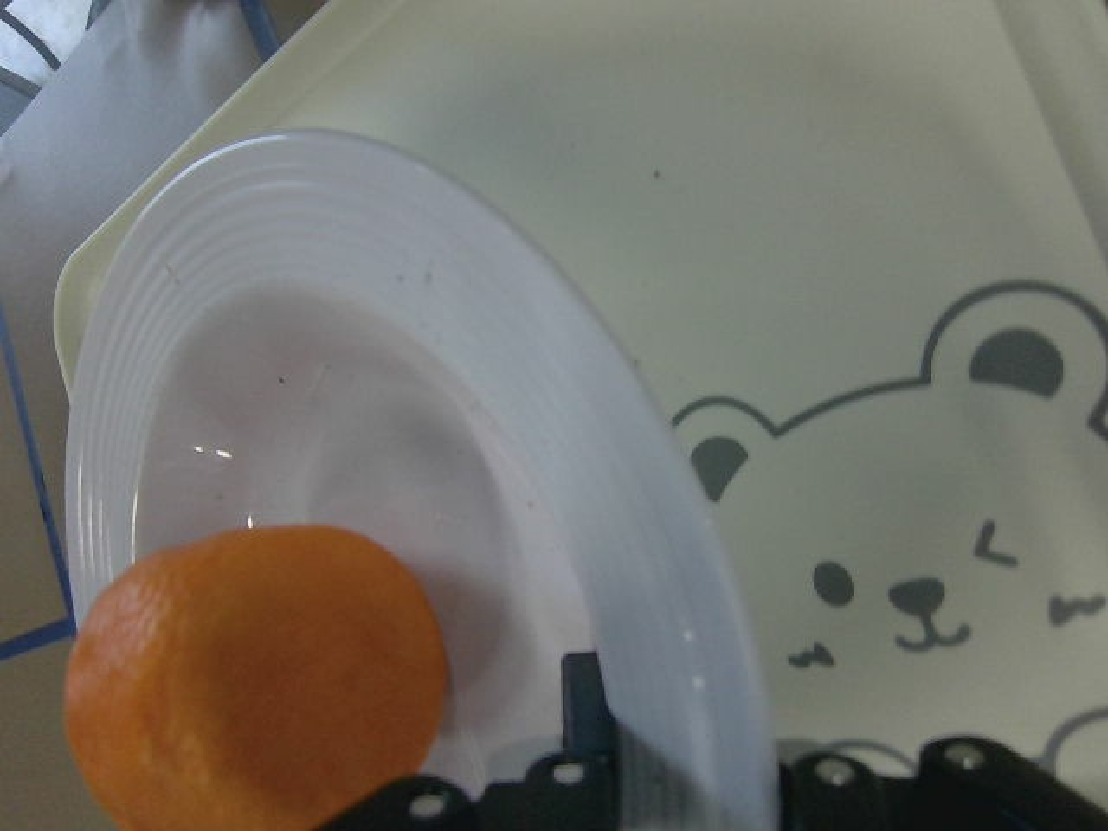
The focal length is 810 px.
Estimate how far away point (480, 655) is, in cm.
17.9
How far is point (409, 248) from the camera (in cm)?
13.5
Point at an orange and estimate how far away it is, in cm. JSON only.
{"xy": [260, 674], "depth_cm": 14.5}
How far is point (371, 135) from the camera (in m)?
0.258
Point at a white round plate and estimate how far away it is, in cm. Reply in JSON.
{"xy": [435, 295], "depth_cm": 13.3}
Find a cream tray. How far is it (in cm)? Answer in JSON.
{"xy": [831, 227], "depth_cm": 18.3}
